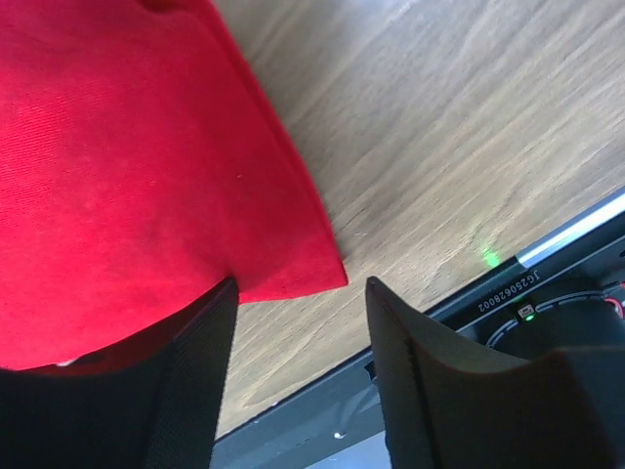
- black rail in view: True.
